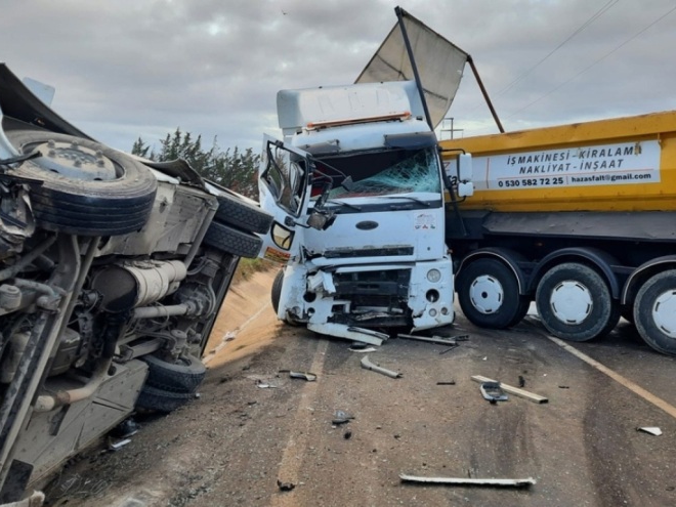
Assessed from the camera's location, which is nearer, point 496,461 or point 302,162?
point 496,461

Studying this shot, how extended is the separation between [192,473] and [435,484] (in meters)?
1.33

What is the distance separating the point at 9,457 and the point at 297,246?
446 cm

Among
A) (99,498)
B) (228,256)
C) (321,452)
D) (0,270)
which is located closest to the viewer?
(0,270)

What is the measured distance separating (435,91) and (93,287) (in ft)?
24.5

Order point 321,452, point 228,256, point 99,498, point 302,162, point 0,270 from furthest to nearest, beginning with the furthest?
1. point 302,162
2. point 228,256
3. point 321,452
4. point 99,498
5. point 0,270

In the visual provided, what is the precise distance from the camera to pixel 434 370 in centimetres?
562

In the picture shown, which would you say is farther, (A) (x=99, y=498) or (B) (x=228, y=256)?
(B) (x=228, y=256)

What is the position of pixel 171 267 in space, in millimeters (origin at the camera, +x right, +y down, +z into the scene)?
(-1096, 94, 4032)

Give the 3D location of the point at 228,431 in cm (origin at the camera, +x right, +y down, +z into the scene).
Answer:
(-71, 117, 401)

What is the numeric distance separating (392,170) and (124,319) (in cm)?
454

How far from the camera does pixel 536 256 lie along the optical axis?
8026mm

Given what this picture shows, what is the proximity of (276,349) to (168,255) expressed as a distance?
246 centimetres

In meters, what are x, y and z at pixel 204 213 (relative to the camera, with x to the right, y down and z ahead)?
(-0.95, -0.28, 4.36)

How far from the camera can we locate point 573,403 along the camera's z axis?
4.71 meters

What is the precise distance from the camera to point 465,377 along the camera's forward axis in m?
5.35

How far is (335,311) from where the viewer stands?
22.9 feet

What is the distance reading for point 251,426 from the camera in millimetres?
4090

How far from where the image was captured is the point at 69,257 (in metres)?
2.86

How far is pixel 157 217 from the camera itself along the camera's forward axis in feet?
12.1

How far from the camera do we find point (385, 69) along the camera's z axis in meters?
9.94

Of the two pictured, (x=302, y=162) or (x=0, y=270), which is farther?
(x=302, y=162)

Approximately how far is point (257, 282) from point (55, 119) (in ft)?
38.6
